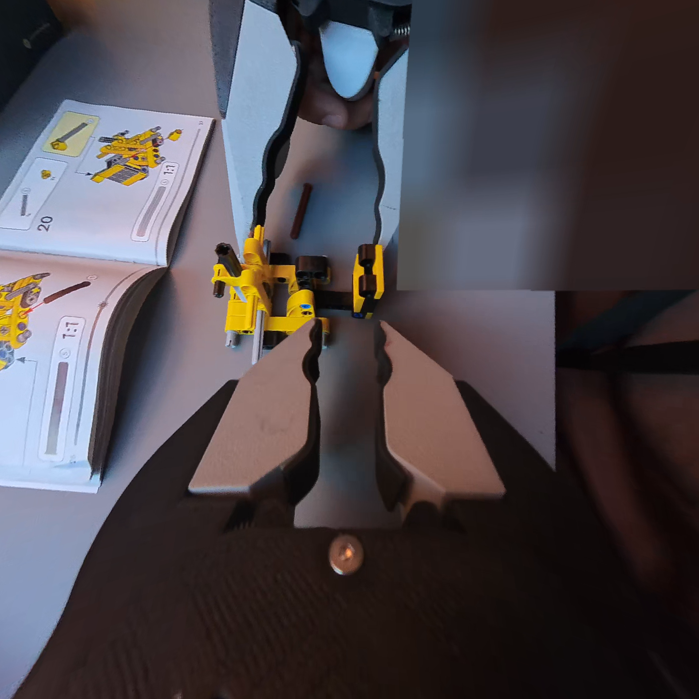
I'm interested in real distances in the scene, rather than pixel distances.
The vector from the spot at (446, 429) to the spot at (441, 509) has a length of 2cm.
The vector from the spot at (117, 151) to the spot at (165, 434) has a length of 19cm.
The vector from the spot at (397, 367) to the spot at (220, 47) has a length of 15cm.
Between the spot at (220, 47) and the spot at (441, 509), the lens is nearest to the spot at (441, 509).
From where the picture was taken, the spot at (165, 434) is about 14cm away.
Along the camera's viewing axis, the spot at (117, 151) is 19cm out.
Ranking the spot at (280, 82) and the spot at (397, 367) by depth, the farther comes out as the spot at (280, 82).
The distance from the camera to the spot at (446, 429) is 8cm.
